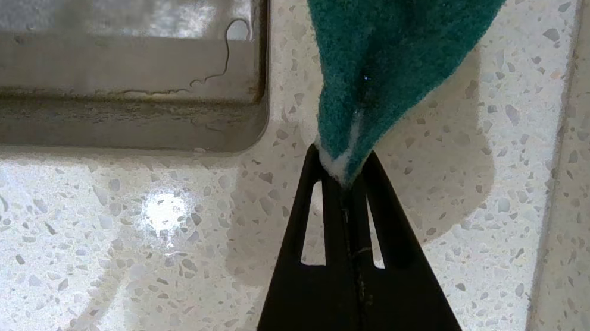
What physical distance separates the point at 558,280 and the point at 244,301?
0.110 meters

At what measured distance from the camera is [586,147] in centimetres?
12.2

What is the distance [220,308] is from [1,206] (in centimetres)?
8.0

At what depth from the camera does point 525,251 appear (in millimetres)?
134

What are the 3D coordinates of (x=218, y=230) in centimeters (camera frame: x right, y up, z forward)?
(-2.6, -2.2, 13.1)

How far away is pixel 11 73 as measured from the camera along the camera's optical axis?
301mm

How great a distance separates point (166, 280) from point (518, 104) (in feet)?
0.441

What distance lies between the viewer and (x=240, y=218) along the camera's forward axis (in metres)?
0.130

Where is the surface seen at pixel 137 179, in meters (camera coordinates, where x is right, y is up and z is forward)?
(-0.052, -0.005, 0.128)

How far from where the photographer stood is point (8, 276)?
0.434 feet

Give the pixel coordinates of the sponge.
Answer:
(398, 35)

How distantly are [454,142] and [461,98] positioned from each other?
0.049 ft

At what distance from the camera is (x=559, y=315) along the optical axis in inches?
5.12

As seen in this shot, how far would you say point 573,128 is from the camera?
4.96 inches

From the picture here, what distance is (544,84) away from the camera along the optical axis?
12.6 cm
